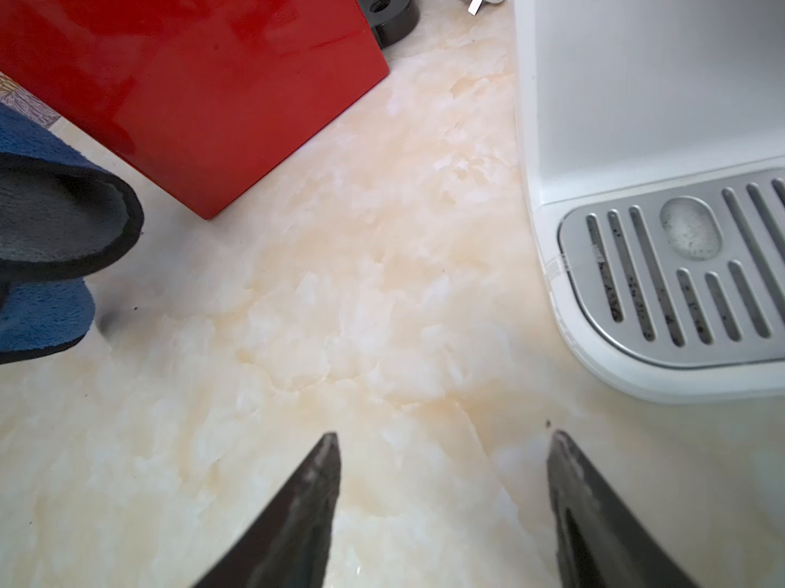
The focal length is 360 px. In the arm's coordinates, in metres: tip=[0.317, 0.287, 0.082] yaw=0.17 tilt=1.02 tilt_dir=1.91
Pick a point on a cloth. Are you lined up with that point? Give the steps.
Cloth: pixel (22, 222)
Where the gripper would land, going straight down: (488, 467)
Offset right in the image: about -0.181 m
Offset up in the image: about 0.082 m
Image right, in the arm's axes = (cos(yaw), sin(yaw)) = (cos(0.17), sin(0.17)) = (0.986, 0.169)
Image up, in the arm's axes = (-sin(yaw), cos(yaw)) = (-0.169, 0.986)
Move = offset right * image right + offset up * image up = -0.181 * (0.986, 0.169) + 0.082 * (-0.169, 0.986) = (-0.192, 0.050) m
Goal = tip + move = (0.317, 0.287) + (-0.192, 0.050) = (0.125, 0.337) m
Length of the move = sqrt((-0.192)^2 + 0.050^2) = 0.198 m
Lined up (within 0.02 m)? 0.198 >= 0.02, so no
